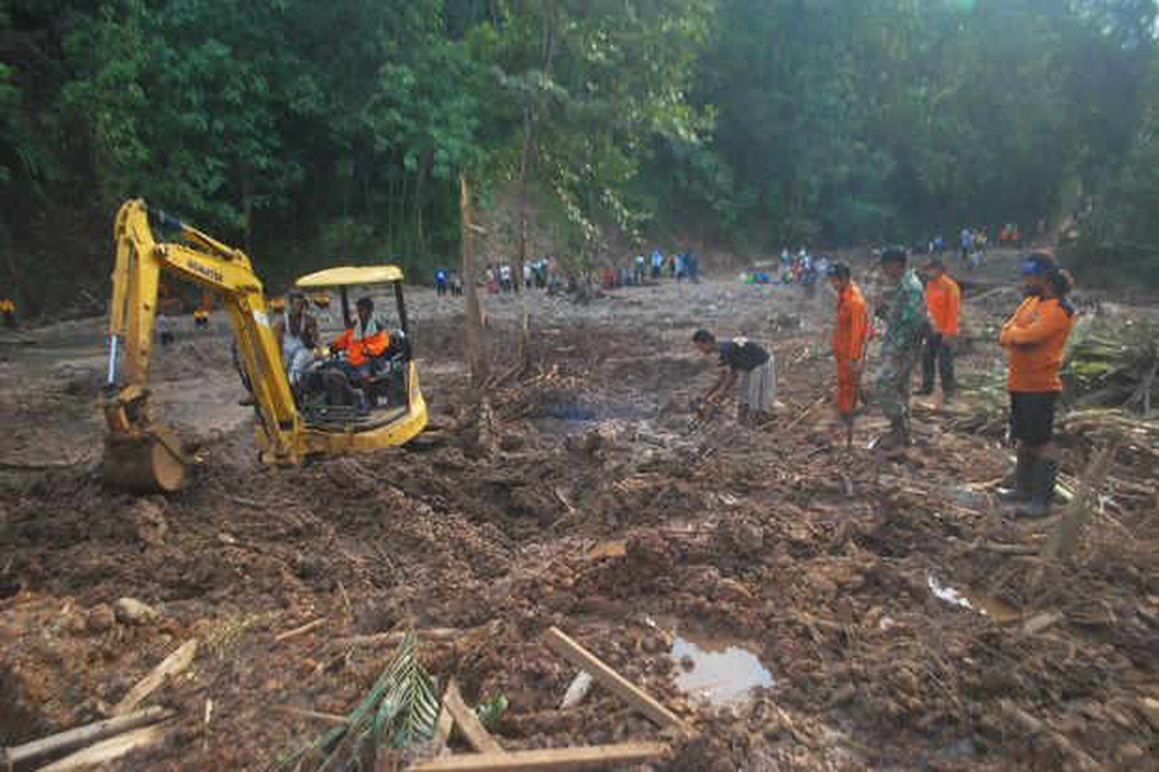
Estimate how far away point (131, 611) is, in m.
3.982
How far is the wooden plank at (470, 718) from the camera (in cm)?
296.7
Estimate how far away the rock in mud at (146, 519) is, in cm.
522.7
